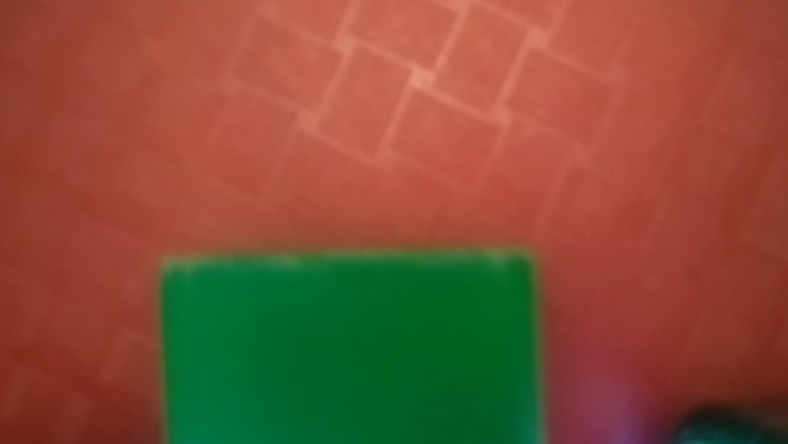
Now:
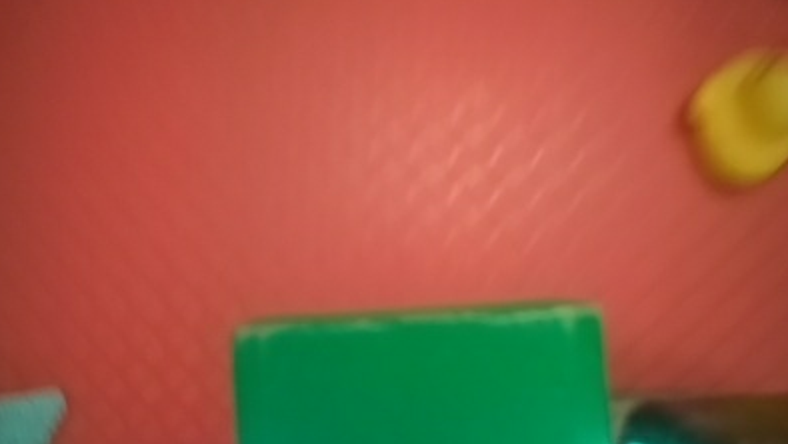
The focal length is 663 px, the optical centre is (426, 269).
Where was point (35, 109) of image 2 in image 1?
out of view
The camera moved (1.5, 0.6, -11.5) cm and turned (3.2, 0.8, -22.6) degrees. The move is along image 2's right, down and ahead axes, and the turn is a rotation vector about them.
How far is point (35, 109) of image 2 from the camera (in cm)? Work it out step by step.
Same point in image 1: out of view, so can't triangulate
Estimated depth ≈ 17.5 cm
